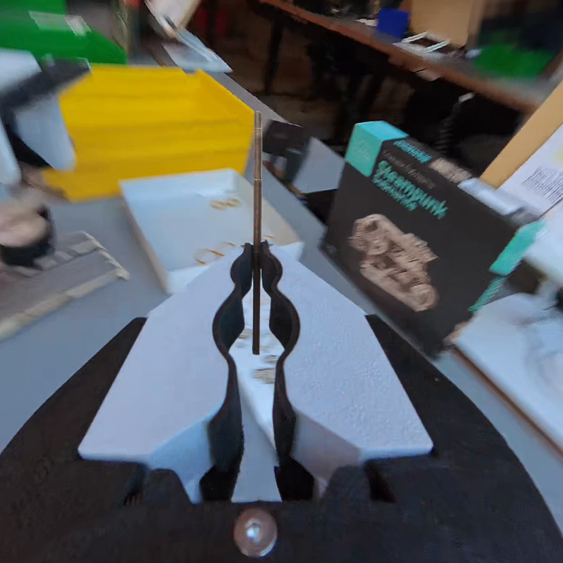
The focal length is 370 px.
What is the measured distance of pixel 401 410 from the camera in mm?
73

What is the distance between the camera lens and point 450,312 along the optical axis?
34.9cm

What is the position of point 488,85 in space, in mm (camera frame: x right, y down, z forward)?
(812, -780, 1486)

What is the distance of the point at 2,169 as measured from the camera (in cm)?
20.9

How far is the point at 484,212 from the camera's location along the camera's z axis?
0.294 meters

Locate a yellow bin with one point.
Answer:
(155, 125)

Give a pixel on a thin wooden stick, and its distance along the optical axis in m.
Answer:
(257, 172), 0.191 m

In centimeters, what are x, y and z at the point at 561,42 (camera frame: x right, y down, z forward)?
(148.1, -127.8, 202.3)

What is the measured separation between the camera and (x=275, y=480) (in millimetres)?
277

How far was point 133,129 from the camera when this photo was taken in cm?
44.0

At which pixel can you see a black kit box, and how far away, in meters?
(415, 243), 0.358 meters

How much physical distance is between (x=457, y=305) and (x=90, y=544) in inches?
13.56

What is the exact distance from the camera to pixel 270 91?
3.153 meters

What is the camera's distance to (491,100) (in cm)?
159.2

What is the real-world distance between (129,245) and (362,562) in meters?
0.437

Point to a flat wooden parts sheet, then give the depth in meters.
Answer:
(28, 280), 0.363 meters

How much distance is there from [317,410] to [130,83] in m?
0.670
